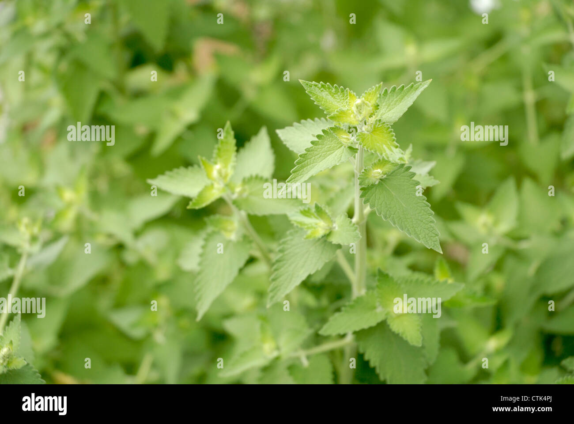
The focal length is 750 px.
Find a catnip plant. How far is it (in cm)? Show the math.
Location: (320, 236)
Edge pixels: (302, 82), (343, 381)
Apparent span = √((343 - 302)² + (381 - 82)²) = 302 px
Real span ≈ 17.2 cm
Depth = focal length × real span / apparent span = 750 × 17.2 / 302 = 42.7 cm
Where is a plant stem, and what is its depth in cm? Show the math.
Location: (362, 230)
Edge pixels: (360, 146), (360, 294)
Apparent span = 294 - 146 = 148 px
Real span ≈ 8.4 cm
Depth = focal length × real span / apparent span = 750 × 8.4 / 148 = 42.6 cm
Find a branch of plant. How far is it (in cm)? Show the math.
Location: (324, 347)
Edge pixels: (289, 357), (353, 338)
Apparent span = √((353 - 289)² + (357 - 338)²) = 67 px
Real span ≈ 4.1 cm
Depth = focal length × real span / apparent span = 750 × 4.1 / 67 = 45.9 cm
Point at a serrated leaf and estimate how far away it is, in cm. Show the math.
Location: (403, 206)
Edge pixels: (380, 181), (442, 252)
Apparent span = √((442 - 380)² + (252 - 181)²) = 94 px
Real span ≈ 4.8 cm
Depth = focal length × real span / apparent span = 750 × 4.8 / 94 = 38.3 cm
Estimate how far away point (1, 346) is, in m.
0.422
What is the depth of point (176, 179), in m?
0.455
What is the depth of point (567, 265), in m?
0.519
